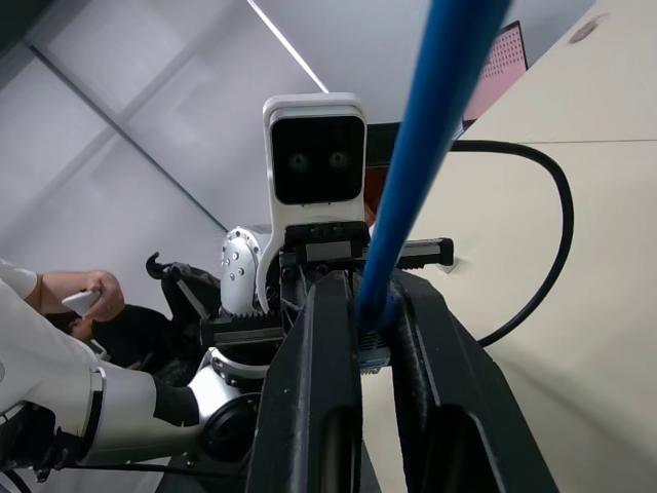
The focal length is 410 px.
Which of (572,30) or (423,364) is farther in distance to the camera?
(572,30)

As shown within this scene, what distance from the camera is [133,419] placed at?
28.8 cm

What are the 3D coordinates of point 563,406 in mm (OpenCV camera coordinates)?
(142, 95, 238)

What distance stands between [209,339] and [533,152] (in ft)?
0.587

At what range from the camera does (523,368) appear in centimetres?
27.4

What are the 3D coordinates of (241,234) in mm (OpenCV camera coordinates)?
(-59, -8, 293)

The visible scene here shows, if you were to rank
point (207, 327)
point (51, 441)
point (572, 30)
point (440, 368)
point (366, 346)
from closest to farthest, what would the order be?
point (440, 368) → point (366, 346) → point (207, 327) → point (51, 441) → point (572, 30)

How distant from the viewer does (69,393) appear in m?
0.270

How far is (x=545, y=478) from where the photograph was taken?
5.2 cm

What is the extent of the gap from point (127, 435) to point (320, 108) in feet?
0.863

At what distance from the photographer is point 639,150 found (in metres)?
0.356

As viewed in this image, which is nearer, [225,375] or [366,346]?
[366,346]

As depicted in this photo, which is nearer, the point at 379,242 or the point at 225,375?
the point at 379,242

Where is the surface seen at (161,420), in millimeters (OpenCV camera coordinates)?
(-121, 130, 300)

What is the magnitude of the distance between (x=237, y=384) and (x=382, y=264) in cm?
28.7

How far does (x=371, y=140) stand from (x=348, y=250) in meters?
0.052

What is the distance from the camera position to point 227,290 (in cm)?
30.2

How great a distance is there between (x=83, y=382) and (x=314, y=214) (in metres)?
0.219

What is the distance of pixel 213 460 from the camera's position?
1.050 feet

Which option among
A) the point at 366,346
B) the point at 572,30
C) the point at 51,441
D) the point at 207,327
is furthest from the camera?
the point at 572,30

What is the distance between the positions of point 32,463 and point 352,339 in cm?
28.7

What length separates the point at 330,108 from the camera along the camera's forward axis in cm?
17.1

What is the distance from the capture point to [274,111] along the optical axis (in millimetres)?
168
